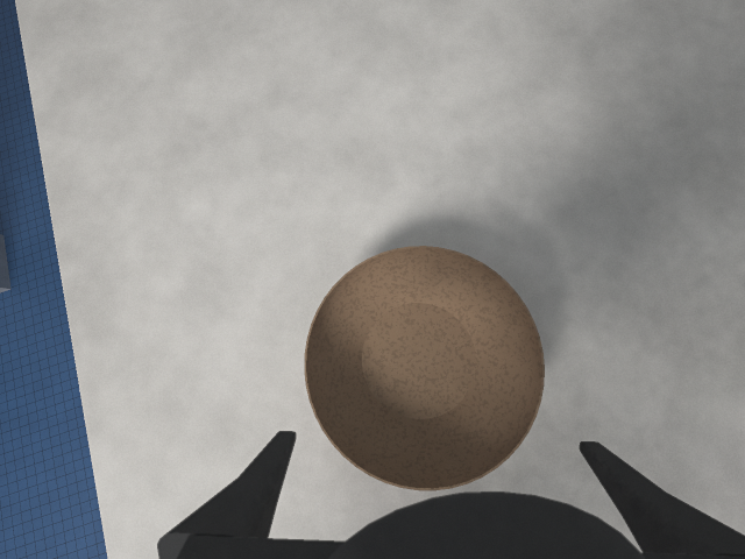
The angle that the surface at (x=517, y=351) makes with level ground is 53 deg.
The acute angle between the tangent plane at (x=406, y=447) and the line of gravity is 46 deg.
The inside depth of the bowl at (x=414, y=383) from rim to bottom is 0.032 meters.
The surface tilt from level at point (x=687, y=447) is 0 deg.
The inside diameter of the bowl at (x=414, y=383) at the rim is 0.116 meters.
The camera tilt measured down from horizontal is 79 deg.
